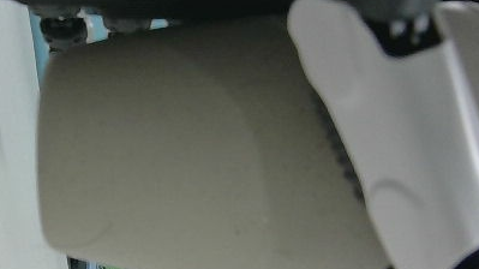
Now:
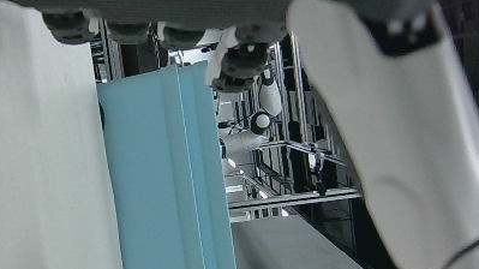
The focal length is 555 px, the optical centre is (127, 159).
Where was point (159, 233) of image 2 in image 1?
hidden
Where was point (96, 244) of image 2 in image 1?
[2, 26]
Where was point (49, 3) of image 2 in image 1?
on the gripper
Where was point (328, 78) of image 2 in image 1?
on the gripper
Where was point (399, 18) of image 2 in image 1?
on the gripper
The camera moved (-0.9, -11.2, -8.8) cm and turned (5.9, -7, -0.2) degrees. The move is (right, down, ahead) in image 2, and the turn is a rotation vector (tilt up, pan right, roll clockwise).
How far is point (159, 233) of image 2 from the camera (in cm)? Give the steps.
Same point in image 1: hidden, so can't triangulate
Depth by eye ≈ 59.8 cm
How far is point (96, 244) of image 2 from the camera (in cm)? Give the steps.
Same point in image 1: (2, 26)
Lens distortion: small
With the camera's turn undone = (2, 26) rotated by (-5.9, 7, 0.2) degrees = (74, 87)
Disparity in y = 87 - 244 = -157 px
Pixels from centre = 87 - 159 = -72 px
Depth = (focal length · move down - pixels from centre · move ahead) / disparity = (555 · (-11.2) - (-72) · (-8.8)) / (-157) = (-6216 - 633.6) / (-157) = -6849.6 / (-157) = 43.6 cm
